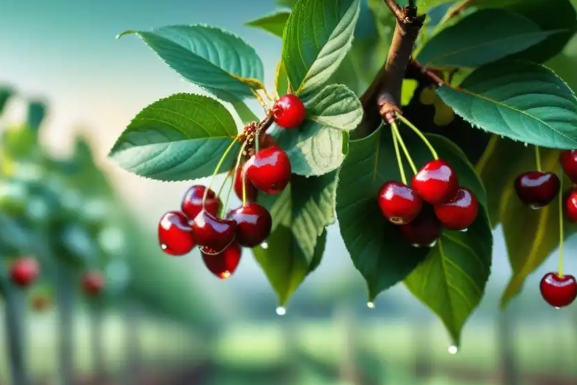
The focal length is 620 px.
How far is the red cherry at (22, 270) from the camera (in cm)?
223.6
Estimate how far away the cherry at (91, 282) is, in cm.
297.7
